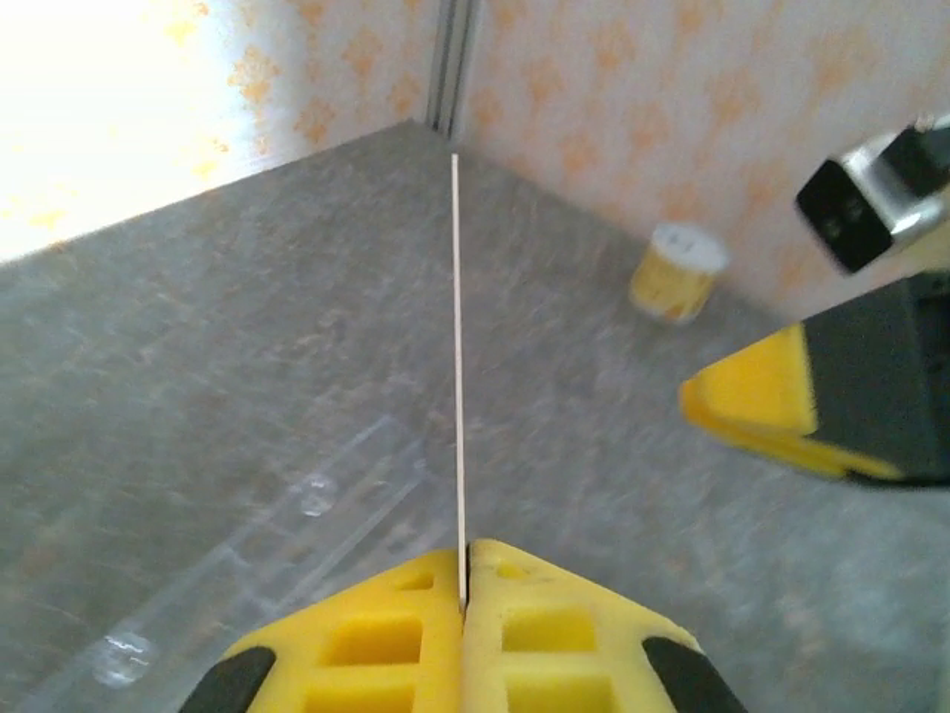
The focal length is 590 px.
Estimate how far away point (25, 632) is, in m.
0.29
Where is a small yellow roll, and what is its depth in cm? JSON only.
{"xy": [685, 260], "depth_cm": 52.9}
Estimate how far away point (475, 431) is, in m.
0.43
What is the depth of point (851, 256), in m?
0.23
